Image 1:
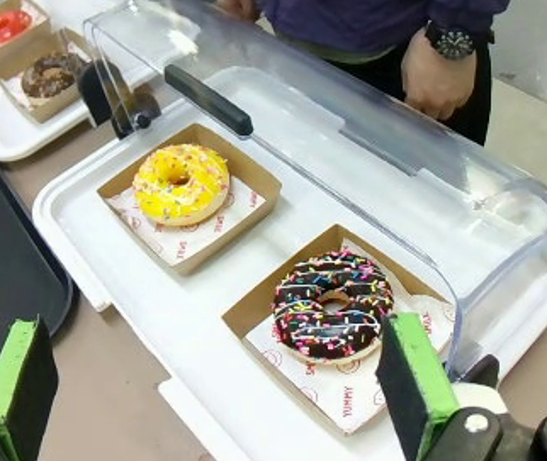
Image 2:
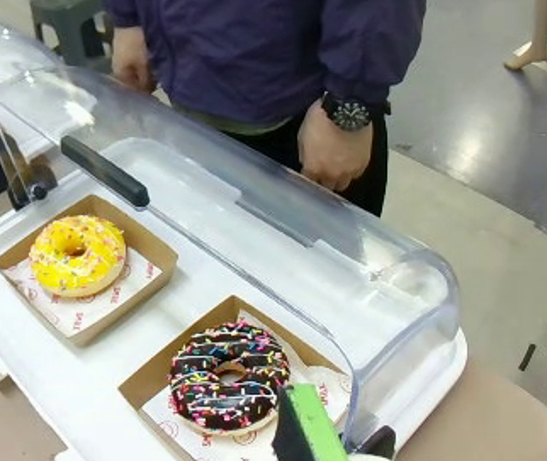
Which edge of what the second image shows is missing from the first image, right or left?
Right
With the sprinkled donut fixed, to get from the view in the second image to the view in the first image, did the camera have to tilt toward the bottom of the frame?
Yes
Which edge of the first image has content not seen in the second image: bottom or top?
Bottom
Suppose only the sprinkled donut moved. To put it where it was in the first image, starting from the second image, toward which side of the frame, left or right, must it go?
Right
